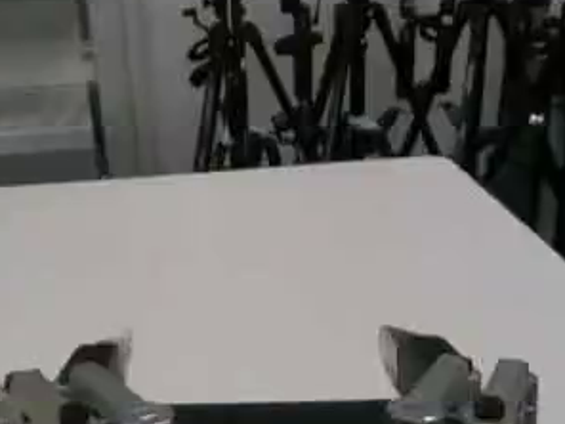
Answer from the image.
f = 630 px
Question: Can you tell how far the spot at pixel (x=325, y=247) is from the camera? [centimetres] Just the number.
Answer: 56

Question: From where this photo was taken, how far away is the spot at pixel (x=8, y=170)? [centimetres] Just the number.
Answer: 148

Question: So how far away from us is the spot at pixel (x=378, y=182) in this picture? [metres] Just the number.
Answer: 0.70

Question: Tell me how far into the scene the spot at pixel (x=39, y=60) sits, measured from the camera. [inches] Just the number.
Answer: 57

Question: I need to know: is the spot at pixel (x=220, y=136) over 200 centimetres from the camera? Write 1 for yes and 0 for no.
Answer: 0

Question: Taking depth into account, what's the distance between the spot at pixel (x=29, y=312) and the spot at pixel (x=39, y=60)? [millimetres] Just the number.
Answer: 1142

